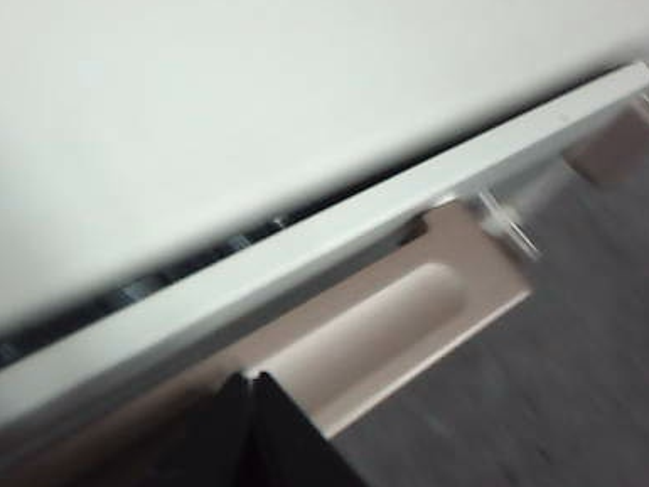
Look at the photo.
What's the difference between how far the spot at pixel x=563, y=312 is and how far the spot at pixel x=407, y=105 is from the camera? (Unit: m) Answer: 0.269
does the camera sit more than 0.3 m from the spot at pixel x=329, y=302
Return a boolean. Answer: false
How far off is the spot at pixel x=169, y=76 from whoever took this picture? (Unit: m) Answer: 0.143
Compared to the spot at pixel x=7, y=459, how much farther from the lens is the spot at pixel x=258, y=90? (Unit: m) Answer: 0.036
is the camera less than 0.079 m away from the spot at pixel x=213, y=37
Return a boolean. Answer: false
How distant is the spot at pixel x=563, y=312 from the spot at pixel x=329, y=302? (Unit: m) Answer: 0.317
